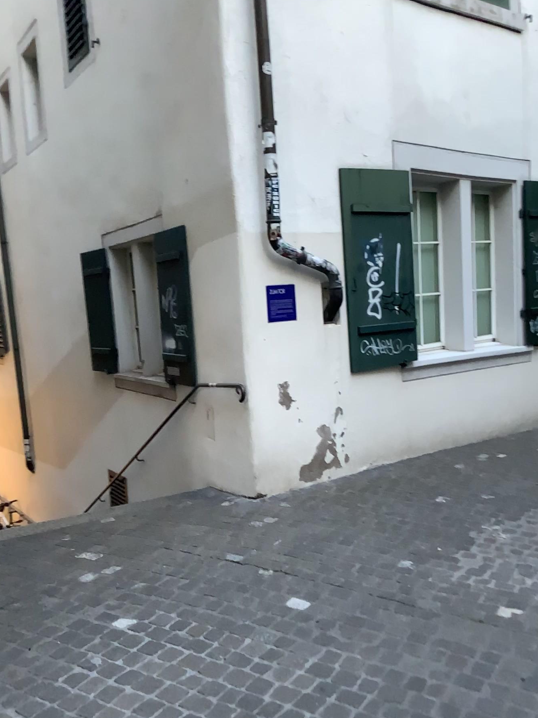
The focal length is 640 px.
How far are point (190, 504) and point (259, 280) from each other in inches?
68.6

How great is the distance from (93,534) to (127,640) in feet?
5.20

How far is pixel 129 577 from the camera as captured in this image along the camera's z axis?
350 cm

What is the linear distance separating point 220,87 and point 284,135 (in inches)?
22.4

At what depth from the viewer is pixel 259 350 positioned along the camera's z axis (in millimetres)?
4816

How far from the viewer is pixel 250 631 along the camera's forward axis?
2.84 meters

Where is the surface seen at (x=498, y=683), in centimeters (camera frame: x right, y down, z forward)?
(86, 121, 241)

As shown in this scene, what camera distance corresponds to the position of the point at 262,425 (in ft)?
15.9

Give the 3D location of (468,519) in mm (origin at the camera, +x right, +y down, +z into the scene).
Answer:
(1280, 1032, 4134)

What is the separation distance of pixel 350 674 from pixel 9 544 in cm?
268

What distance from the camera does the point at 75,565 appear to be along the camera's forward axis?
12.2 feet

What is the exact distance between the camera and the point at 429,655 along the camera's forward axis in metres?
2.60

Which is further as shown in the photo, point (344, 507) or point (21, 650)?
point (344, 507)

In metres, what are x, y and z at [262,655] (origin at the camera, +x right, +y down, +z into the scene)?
(-0.03, 1.22, 2.64)

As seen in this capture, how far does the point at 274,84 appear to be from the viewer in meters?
4.71

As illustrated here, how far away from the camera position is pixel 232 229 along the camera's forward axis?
4782 mm

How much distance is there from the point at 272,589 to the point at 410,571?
752mm

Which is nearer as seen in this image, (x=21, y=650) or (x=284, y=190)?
(x=21, y=650)

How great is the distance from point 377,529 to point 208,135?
123 inches

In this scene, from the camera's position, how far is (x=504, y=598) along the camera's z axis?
120 inches
